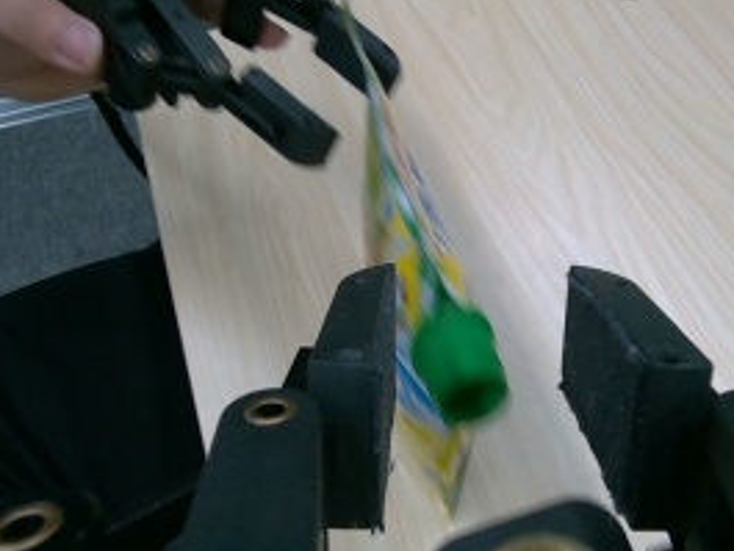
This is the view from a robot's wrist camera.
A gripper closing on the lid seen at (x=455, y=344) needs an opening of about 0.02 meters.
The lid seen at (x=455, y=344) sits 0.13 meters from the camera.
